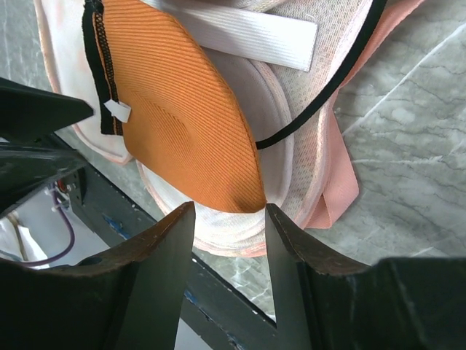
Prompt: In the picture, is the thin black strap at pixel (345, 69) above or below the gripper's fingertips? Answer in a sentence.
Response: In the picture, the thin black strap at pixel (345, 69) is above the gripper's fingertips.

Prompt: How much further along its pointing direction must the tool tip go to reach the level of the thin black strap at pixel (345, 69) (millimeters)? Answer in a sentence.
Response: The gripper's remaining advance to be level with the thin black strap at pixel (345, 69) is 38 millimeters.

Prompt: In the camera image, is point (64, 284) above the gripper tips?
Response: No.

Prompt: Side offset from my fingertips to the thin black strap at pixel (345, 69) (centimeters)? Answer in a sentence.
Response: Measured left/right from the fingertips, the thin black strap at pixel (345, 69) sits 5.4 centimeters right.

